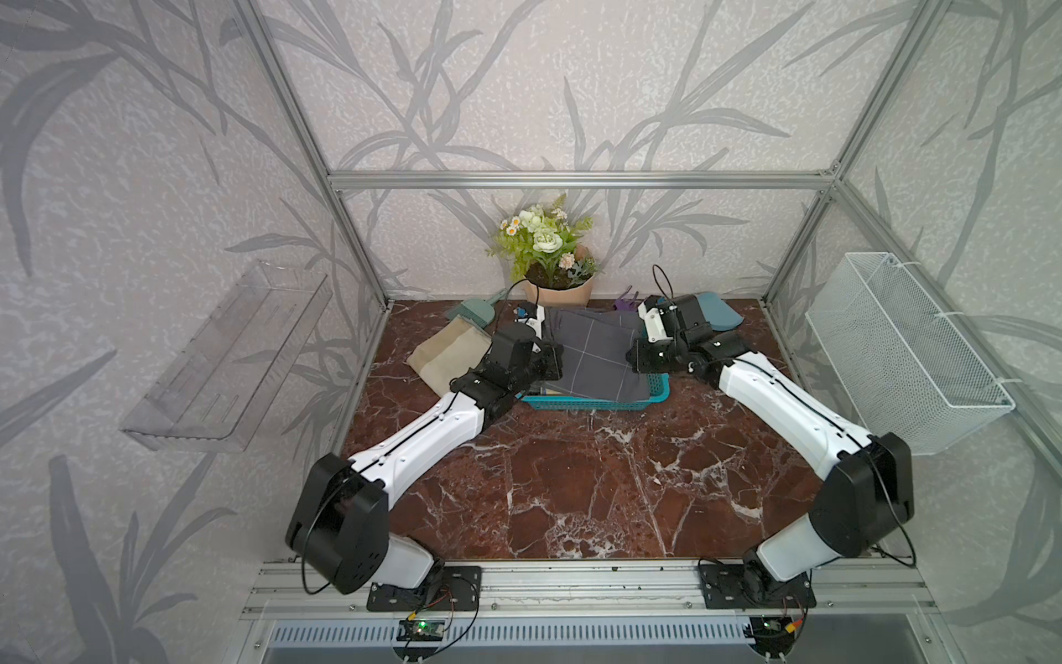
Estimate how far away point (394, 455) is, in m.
0.475
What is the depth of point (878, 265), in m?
0.809
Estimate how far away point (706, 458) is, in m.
0.916
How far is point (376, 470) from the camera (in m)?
0.458
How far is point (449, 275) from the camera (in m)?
1.215
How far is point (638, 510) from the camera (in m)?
0.845
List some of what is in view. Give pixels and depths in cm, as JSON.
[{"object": "artificial flowering plant", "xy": [540, 243], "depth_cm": 91.3}]
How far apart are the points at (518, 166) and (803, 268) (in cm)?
81.4
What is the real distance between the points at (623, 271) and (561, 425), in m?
0.508
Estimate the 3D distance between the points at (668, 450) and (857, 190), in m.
0.730
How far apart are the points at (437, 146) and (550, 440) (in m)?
0.719
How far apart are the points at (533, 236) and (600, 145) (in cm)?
26.1
